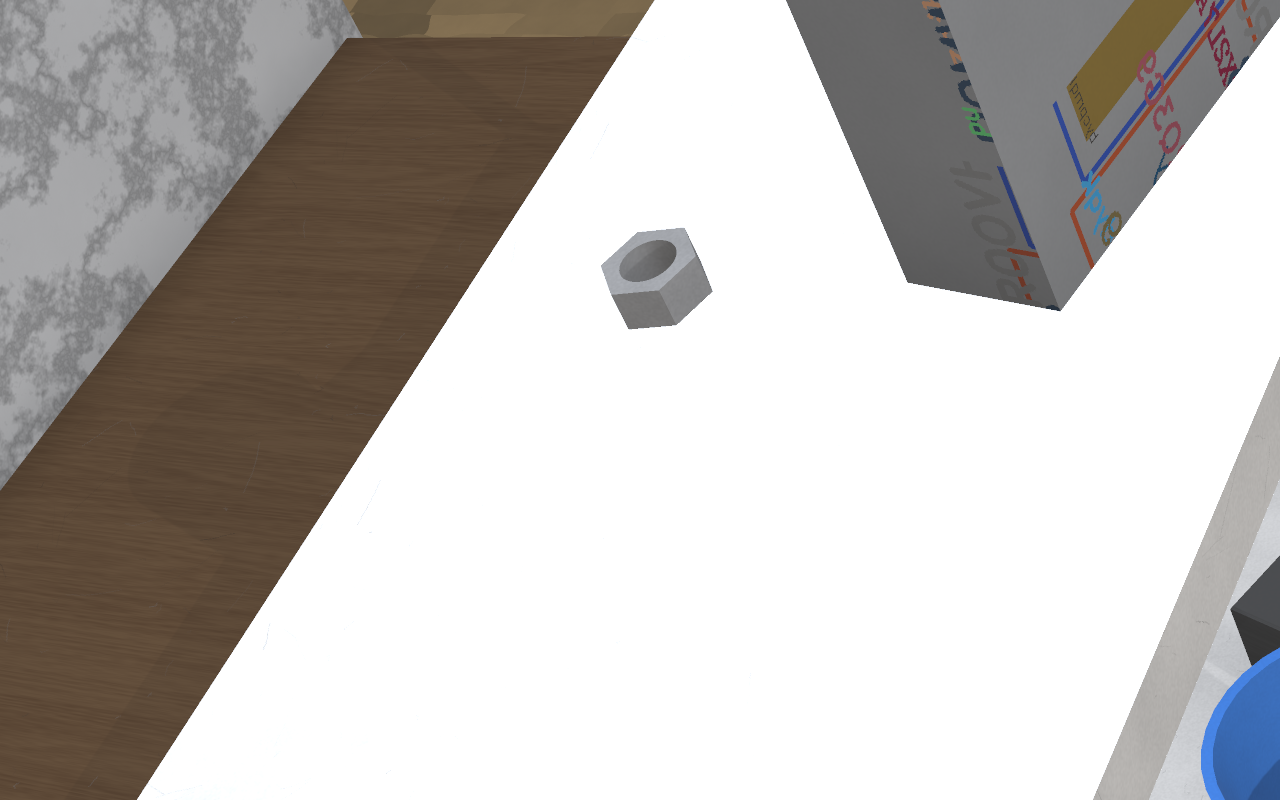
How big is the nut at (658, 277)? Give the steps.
Physical span ≈ 2.0 cm
Edges: (613, 299), (698, 258)
Span in pixels = √((698 - 613)² + (299 - 258)²) = 94 px
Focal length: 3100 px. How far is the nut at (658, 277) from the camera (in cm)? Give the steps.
Distance = focal length · physical span / span in pixels = 3100 · 2.0 / 94 = 66.0 cm
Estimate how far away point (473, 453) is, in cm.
63.4
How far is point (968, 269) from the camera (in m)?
0.604
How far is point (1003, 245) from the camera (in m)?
0.592
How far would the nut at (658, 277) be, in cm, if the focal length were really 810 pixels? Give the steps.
Distance = focal length · physical span / span in pixels = 810 · 2.0 / 94 = 17.2 cm
